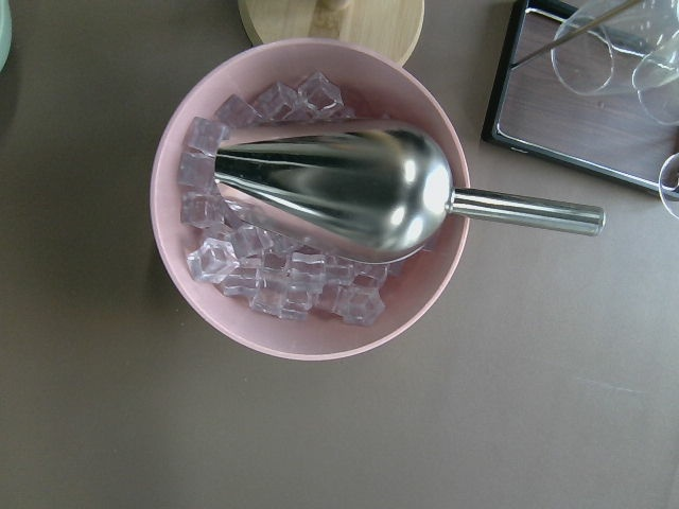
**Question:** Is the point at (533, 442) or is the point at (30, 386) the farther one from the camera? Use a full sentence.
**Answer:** When the point at (533, 442) and the point at (30, 386) are compared by camera distance, the farther is the point at (533, 442).

